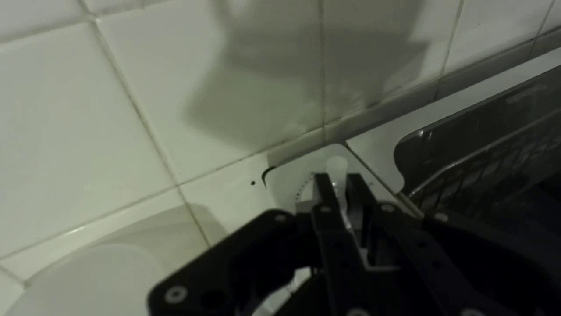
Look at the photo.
What is the depth value of pixel (x=16, y=207)? [inches]

6.9

What's the depth of pixel (x=97, y=267) in this frame? [inches]

7.8

Which is further into the scene, pixel (x=5, y=77) or pixel (x=394, y=147)?

pixel (x=394, y=147)

is pixel (x=474, y=122) behind pixel (x=312, y=173) depth-wise

Yes

How far apart, point to point, are pixel (x=16, y=207) and pixel (x=5, y=77)? [inches]

3.1

